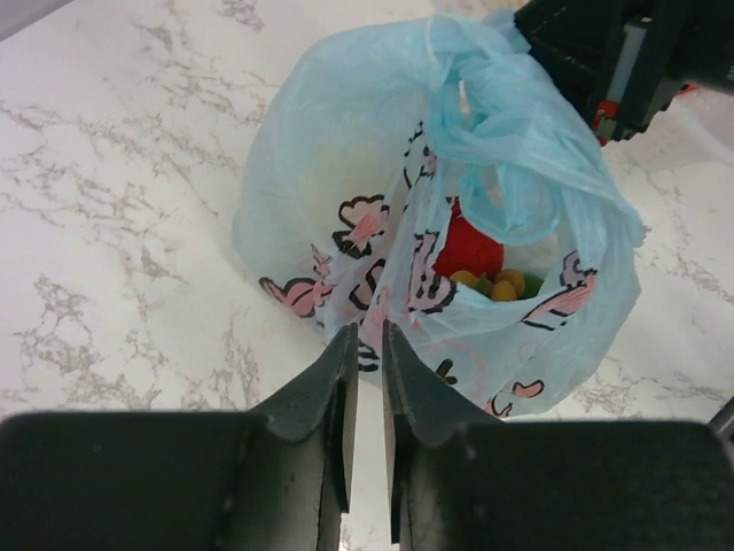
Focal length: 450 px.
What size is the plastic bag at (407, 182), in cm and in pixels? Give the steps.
True span ~ 23.5 cm
Edge pixels: (315, 44), (554, 402)
Span in pixels = sqrt((554 - 315)**2 + (402 - 44)**2) = 430 px
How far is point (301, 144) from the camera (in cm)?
21.3
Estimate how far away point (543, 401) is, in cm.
27.2
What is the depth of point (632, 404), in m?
0.405
